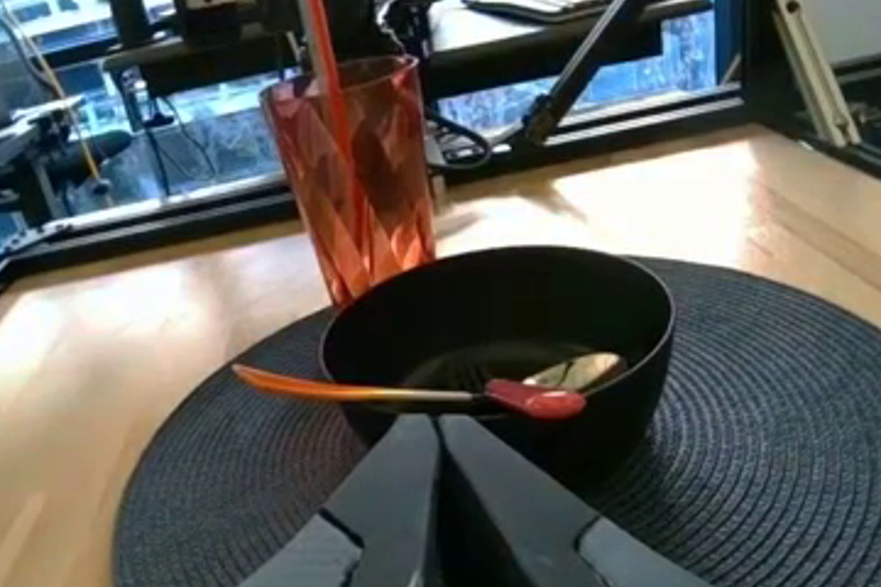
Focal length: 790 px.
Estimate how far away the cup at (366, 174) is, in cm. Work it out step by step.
Physical size ≈ 7.6 cm
Edge pixels: (297, 199), (424, 155)
Apparent size = √((424 - 297)² + (199 - 155)²) = 134 px
Depth = focal length · physical size / apparent size = 790 · 7.6 / 134 = 44.8 cm
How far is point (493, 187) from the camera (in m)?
0.71
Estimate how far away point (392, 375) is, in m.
0.42
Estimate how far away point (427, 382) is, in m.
0.42
